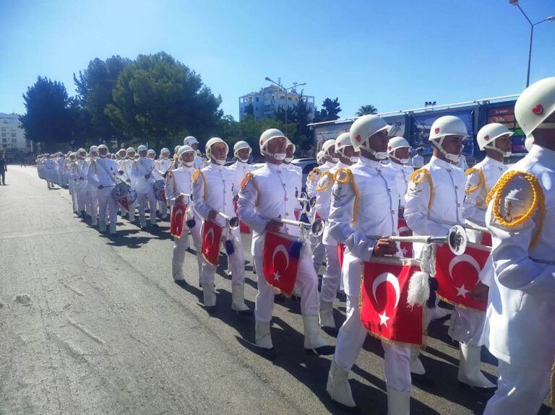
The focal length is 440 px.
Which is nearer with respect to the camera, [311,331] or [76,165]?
[311,331]

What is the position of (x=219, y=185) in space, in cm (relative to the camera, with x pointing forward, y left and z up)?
(631, 84, 32)

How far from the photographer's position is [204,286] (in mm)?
6035

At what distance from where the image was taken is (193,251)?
9.83 metres

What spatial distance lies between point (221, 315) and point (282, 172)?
7.11 ft

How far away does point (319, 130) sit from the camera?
26.7 metres

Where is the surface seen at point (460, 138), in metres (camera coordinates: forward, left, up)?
(4.41, -1.85, 0.69)

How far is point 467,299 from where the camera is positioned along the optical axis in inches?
149

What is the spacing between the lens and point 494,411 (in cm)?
228

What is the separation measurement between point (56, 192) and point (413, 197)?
2563cm

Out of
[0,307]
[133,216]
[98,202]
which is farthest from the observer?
[133,216]

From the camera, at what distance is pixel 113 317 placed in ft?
18.6

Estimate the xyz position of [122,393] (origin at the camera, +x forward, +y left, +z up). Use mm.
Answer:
(3826, 1362, -1638)

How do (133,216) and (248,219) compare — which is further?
(133,216)

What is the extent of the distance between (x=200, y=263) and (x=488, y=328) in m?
5.02

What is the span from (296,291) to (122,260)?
4.60 meters

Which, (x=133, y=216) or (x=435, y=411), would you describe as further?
(x=133, y=216)

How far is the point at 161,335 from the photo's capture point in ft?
16.7

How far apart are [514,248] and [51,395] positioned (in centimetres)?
383

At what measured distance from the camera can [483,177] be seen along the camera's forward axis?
4.95 m

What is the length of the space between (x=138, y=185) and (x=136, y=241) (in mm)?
3006

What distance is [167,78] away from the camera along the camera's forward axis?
45719 millimetres

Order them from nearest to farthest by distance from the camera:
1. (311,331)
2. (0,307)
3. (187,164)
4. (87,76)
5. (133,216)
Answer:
(311,331) < (0,307) < (187,164) < (133,216) < (87,76)
